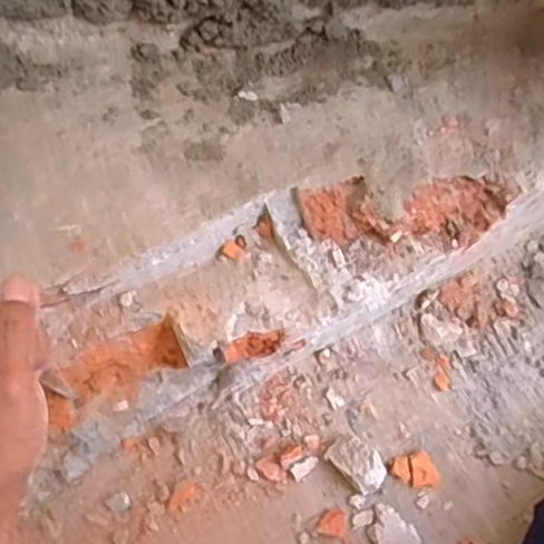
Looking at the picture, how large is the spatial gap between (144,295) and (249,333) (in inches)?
3.76

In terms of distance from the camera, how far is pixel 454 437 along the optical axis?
611 mm

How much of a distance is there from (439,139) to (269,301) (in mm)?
203

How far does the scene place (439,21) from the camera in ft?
2.002

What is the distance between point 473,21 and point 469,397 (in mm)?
353

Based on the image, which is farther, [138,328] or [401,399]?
[401,399]

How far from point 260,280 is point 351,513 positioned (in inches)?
8.61

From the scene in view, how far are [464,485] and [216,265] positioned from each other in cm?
29.3

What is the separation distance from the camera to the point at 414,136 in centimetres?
57.2

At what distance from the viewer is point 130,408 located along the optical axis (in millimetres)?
602

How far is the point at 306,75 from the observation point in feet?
1.968

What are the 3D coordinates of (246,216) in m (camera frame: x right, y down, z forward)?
(-0.021, -0.047, 0.562)

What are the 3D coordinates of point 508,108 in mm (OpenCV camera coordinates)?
(214, -147, 592)

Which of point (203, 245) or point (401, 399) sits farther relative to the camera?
point (401, 399)

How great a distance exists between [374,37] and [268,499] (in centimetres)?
43.1

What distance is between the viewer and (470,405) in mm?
624

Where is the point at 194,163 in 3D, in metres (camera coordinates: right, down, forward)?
(-0.066, -0.093, 0.567)

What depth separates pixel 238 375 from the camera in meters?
0.613

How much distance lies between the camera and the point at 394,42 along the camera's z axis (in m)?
0.614

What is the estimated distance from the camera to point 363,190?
1.821 ft
